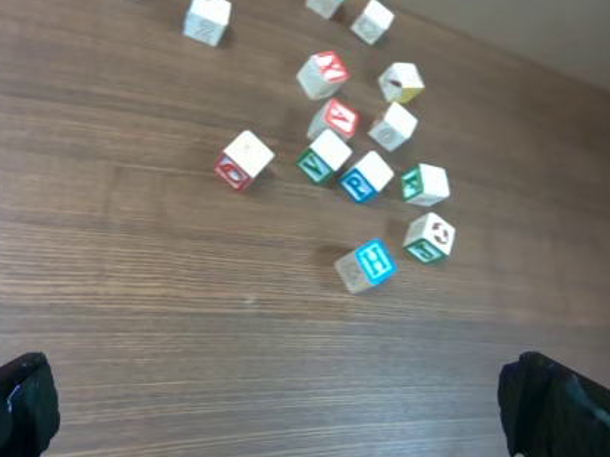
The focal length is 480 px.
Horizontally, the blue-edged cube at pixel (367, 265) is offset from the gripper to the right.
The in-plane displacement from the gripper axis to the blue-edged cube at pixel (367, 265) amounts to 2.5 in to the right and 5.1 in down.
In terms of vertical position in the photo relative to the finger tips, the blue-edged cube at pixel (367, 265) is further up.
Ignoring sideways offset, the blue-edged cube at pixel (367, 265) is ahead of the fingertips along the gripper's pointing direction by 9.5 in.
